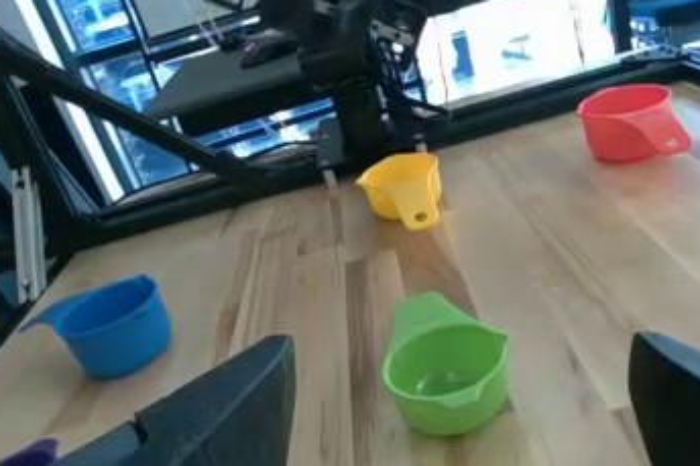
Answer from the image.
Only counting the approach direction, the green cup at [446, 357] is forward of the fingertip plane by 0.236 m.
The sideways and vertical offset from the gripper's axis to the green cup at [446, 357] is 0.011 m right and 0.135 m down.
